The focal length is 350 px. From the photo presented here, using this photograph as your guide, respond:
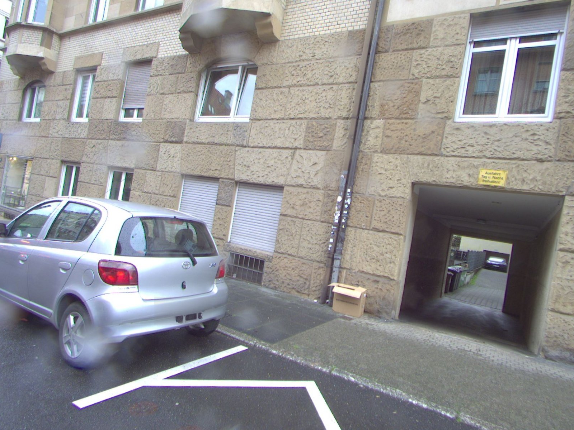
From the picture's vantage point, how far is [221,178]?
860 cm

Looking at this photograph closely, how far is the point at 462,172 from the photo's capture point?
5.69 metres

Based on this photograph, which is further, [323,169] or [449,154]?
[323,169]

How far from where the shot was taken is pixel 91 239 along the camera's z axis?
13.3 feet

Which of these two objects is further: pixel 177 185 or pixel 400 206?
pixel 177 185

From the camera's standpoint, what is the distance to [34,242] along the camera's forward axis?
3893 millimetres

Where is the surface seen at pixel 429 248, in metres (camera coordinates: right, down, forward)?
(4.52, 1.03, 10.99)

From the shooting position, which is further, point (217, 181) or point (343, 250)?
point (217, 181)

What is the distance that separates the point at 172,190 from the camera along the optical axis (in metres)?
9.48

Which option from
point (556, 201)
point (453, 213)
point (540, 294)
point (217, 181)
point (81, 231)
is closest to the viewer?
point (81, 231)

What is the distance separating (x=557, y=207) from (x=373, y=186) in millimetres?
3244

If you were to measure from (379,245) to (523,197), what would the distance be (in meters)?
2.49

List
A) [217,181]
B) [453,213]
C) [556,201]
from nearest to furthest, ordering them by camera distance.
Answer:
[556,201]
[217,181]
[453,213]

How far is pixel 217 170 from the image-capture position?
8.70 m

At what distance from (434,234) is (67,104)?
13.4 m

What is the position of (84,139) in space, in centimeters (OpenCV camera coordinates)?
(-672, -241, 1216)

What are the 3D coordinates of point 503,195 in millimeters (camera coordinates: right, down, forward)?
(3695, -323, 5898)

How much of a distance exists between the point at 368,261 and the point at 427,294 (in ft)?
20.7

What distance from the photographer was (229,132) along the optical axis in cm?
860

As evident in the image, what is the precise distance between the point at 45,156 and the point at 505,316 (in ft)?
57.7

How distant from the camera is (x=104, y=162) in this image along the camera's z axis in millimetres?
11365

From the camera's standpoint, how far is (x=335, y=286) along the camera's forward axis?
20.6ft

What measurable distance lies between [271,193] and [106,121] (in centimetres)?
696
